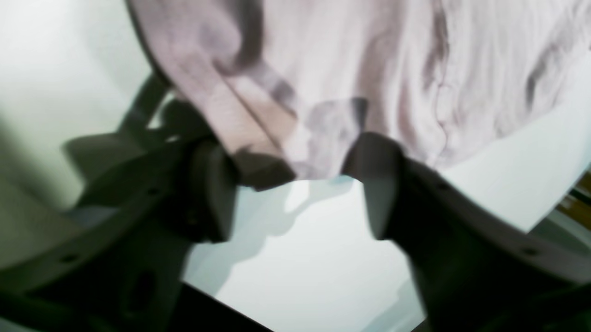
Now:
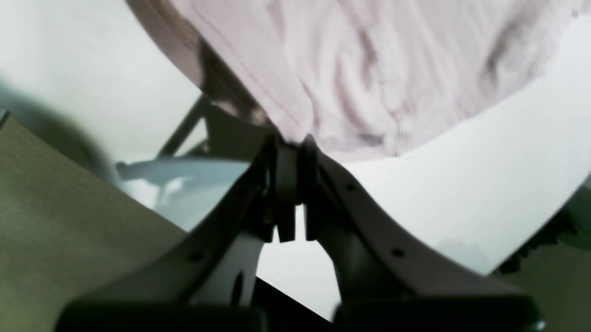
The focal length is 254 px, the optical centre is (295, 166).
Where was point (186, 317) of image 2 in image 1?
on the gripper
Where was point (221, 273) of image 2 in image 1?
on the gripper
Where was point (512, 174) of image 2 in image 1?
[513, 200]
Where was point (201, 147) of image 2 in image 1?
moved
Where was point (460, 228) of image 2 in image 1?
hidden
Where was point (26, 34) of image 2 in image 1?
out of view
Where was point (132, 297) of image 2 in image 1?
on the gripper
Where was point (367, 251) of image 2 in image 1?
on the gripper
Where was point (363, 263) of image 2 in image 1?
on the gripper
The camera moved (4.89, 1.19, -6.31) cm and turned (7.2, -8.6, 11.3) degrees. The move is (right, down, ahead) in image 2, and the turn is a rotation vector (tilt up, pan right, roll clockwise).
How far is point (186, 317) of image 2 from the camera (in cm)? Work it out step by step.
Match in image 1: it moves with the camera, so can't triangulate
Depth ≈ 3.7 cm
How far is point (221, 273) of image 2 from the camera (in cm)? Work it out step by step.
Match in image 1: it moves with the camera, so can't triangulate
Depth ≈ 5.9 cm
